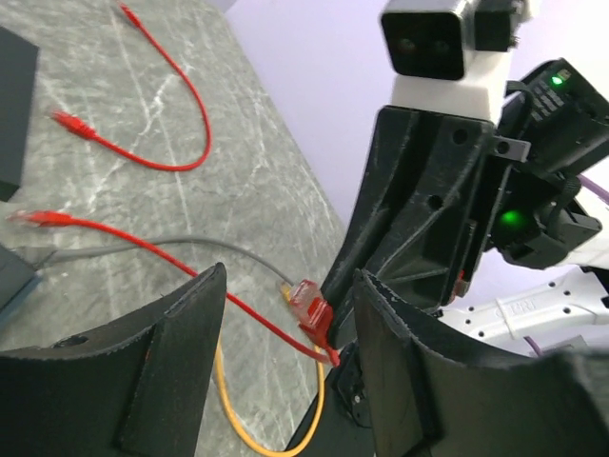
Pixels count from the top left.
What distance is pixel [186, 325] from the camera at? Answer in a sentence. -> That's 101 mm.
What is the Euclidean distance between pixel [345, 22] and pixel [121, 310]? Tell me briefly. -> About 695 mm.
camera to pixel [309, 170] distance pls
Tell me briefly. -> 804 mm, roughly.
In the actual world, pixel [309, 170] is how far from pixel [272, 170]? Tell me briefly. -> Somewhere around 158 mm.
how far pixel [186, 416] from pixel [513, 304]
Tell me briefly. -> roughly 480 mm
